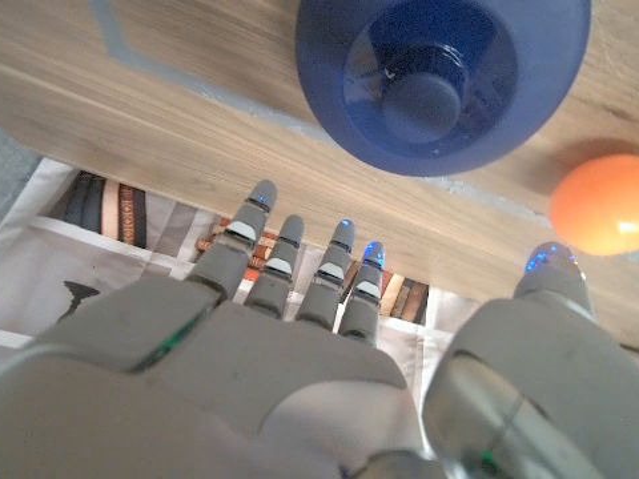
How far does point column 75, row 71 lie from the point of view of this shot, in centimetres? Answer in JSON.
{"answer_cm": 31.3}
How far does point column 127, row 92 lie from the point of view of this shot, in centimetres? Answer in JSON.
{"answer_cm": 31.9}
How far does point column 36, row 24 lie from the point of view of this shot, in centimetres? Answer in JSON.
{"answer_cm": 27.8}
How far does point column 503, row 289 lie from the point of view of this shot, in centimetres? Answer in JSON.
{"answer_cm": 47.5}
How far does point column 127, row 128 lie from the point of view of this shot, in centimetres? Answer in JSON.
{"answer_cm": 37.0}
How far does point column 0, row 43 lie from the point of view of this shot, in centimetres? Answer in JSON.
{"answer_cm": 30.9}
